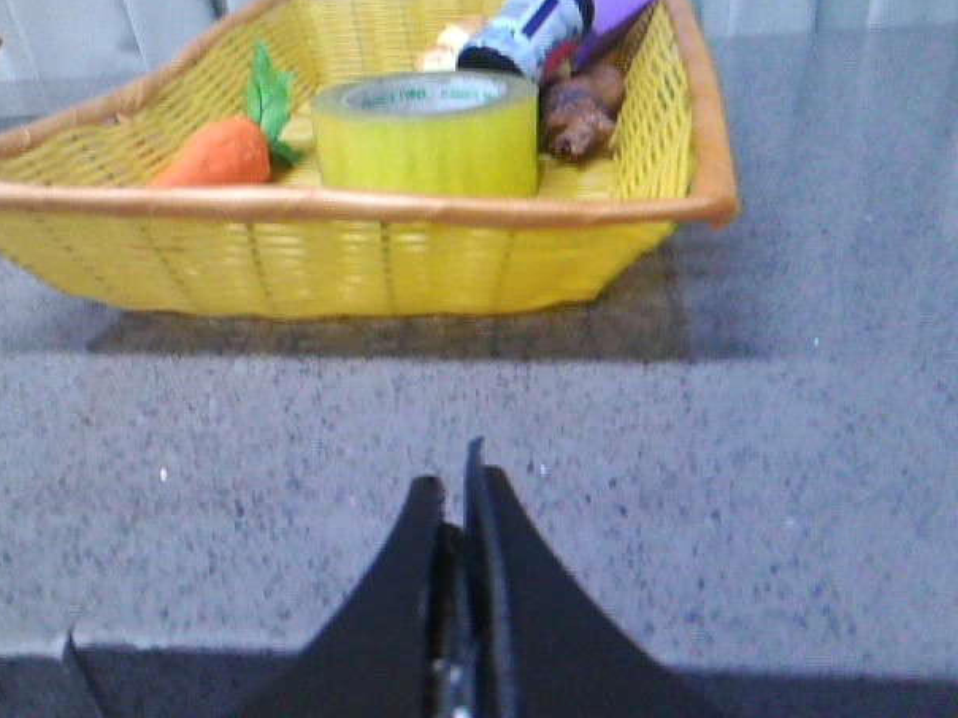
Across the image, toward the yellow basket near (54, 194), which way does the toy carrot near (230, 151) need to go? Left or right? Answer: left
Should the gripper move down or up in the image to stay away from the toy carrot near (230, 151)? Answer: down
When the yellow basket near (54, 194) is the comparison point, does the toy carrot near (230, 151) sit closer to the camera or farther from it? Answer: farther
